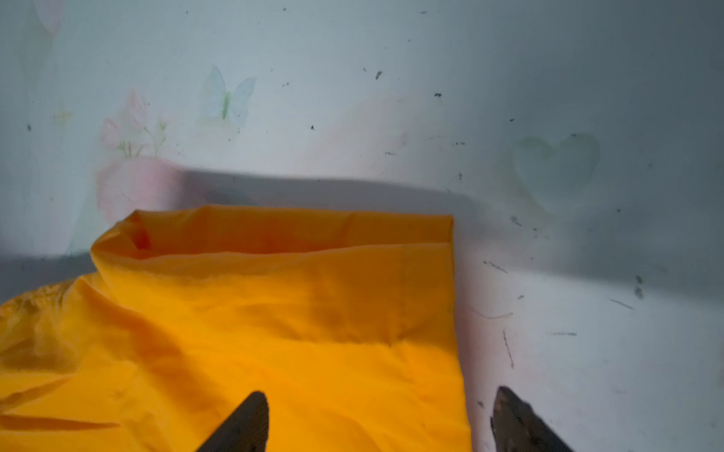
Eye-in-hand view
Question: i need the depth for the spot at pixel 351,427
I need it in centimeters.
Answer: 15.8 cm.

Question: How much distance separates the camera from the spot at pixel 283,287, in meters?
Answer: 0.128 m.

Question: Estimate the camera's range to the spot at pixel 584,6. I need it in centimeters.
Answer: 12.5 cm.

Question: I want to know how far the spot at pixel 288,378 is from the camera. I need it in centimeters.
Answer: 15.5 cm.

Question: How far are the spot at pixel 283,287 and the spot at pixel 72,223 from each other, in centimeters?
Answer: 28.2 cm.

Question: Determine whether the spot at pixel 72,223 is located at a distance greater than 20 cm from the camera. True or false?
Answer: True.

